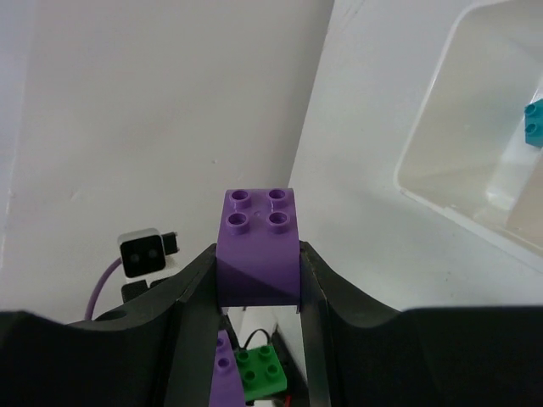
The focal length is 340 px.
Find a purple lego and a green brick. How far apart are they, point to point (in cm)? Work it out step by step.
Purple lego: pixel (257, 242), depth ≈ 12.8 cm
Green brick: pixel (259, 365), depth ≈ 22.0 cm
Difference in the image plane ≈ 9.1 cm
Depth difference = 22.0 - 12.8 = 9.2 cm
Straight-line distance = √(difference in the image plane² + depth difference²) = √(9.1² + 9.2²) = 12.9 cm
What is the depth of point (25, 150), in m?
0.638
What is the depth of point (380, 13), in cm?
51.6
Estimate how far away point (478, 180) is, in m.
0.289
